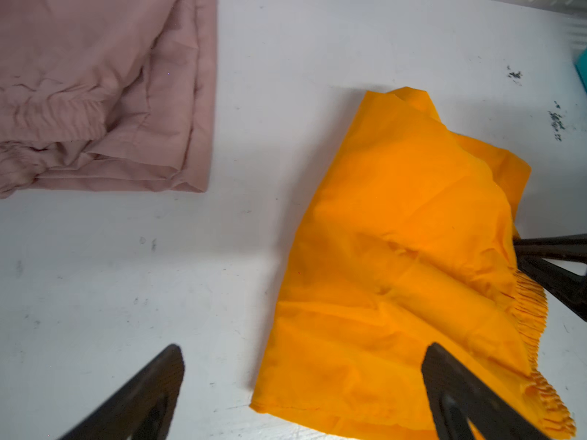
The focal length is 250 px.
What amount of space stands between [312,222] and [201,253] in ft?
0.348

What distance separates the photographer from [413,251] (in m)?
0.225

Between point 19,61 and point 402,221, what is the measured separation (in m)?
0.351

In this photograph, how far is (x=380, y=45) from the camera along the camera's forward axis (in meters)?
0.328

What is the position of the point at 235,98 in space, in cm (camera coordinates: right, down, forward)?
(-6.3, -12.6, 27.4)

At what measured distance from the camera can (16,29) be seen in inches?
8.53

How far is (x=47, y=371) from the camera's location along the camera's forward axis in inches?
7.73

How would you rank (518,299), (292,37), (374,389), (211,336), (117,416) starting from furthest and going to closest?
(292,37) → (518,299) → (211,336) → (374,389) → (117,416)

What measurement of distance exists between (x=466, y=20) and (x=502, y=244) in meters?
0.347

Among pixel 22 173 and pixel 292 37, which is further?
pixel 292 37

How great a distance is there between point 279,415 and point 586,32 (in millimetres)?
738

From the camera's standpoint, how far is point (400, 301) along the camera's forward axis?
0.659 feet

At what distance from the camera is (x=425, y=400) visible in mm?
198

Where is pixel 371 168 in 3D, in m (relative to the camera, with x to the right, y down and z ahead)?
(0.070, -0.043, 0.219)

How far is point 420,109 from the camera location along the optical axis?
0.814 feet

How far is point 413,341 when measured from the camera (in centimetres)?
19.4

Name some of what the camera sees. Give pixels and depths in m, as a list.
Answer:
- orange shorts (389, 247): 0.220 m
- pink shorts (65, 94): 0.192 m
